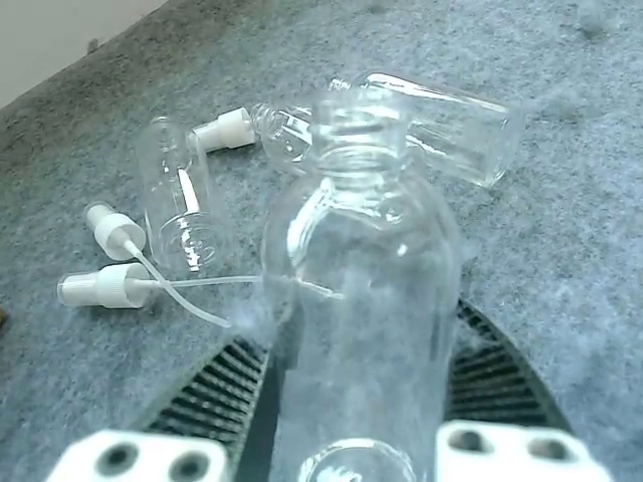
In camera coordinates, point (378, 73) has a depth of 319 mm.
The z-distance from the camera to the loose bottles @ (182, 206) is 278 mm.
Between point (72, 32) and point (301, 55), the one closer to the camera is point (301, 55).
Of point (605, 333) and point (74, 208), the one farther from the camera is point (74, 208).
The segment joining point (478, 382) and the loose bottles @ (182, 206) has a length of 221 mm.
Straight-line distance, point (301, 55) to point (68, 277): 231 mm.
